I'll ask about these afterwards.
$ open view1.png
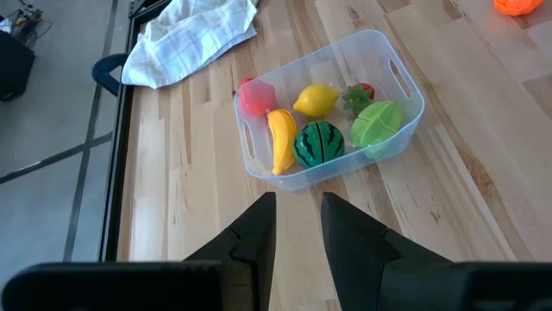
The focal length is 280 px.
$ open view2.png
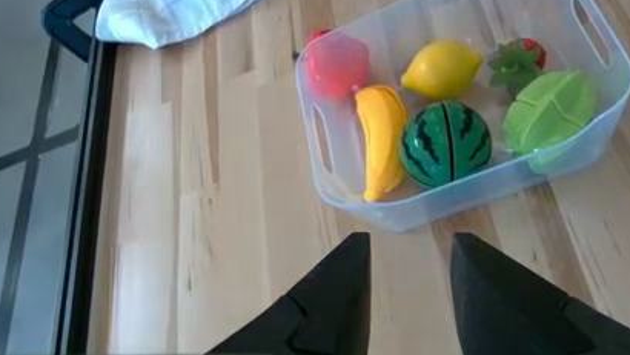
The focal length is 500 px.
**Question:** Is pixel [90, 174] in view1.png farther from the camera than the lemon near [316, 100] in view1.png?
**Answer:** yep

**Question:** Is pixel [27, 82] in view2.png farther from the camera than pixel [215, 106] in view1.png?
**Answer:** yep

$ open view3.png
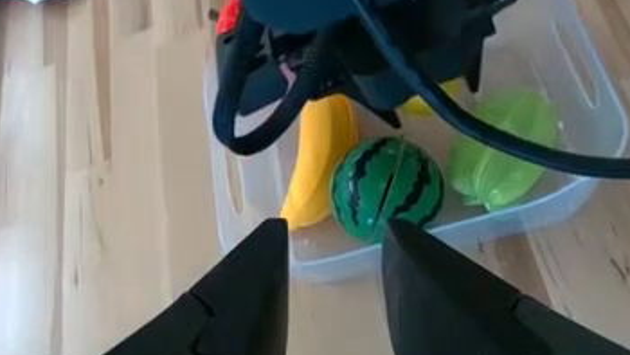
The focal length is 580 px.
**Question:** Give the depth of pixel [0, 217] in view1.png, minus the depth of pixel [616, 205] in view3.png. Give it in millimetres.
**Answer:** 1774 millimeters

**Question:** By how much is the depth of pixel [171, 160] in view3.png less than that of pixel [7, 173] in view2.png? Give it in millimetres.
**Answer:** 1813 millimeters

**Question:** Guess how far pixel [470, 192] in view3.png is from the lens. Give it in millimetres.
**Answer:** 324 millimeters

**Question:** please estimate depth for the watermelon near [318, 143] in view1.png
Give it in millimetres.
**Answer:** 326 millimeters

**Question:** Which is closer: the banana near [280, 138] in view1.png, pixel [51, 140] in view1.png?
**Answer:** the banana near [280, 138] in view1.png

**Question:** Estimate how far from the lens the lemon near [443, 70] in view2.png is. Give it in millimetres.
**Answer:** 348 millimeters

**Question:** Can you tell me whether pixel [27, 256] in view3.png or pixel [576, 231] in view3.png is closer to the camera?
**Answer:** pixel [576, 231] in view3.png

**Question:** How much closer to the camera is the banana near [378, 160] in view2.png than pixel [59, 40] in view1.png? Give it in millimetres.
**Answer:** 2614 millimeters

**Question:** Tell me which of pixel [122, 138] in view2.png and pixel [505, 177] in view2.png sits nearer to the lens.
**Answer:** pixel [505, 177] in view2.png

